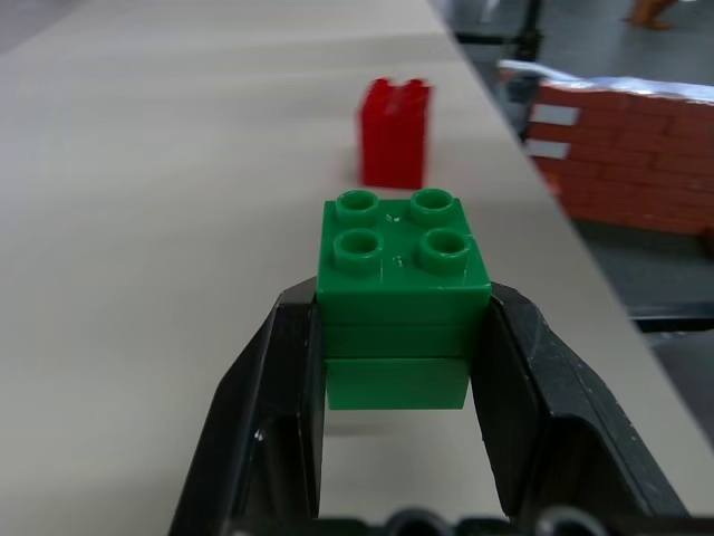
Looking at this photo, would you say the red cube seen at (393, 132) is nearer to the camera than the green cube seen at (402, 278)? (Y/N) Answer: N.
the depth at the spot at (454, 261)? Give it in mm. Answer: Approximately 79 millimetres.
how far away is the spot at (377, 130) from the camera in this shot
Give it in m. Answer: Approximately 0.193 metres.
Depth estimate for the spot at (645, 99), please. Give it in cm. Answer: Approximately 104.2 centimetres.
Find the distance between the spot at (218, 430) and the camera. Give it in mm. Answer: Approximately 63 millimetres.
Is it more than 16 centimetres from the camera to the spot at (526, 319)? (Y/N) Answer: N.
